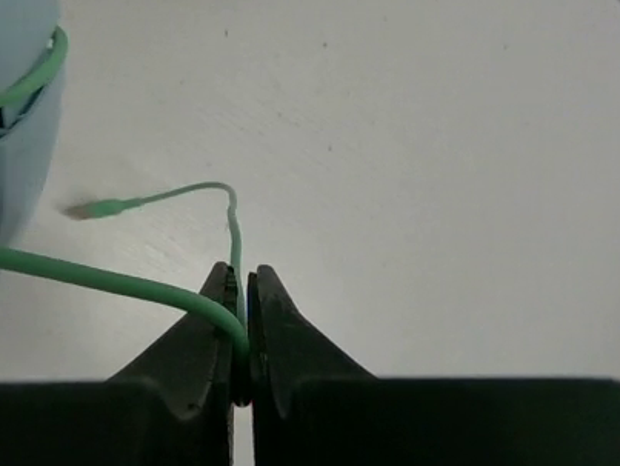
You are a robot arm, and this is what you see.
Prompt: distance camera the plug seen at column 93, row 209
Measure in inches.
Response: 14.0 inches.

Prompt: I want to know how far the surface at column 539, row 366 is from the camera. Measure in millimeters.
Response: 508 millimeters.

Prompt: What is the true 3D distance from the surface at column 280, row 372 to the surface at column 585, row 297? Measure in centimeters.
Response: 50.4 centimeters.

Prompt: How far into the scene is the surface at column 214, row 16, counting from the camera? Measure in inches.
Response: 15.3 inches.

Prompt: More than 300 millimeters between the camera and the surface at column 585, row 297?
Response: Yes.

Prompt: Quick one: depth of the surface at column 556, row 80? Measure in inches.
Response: 20.4 inches.

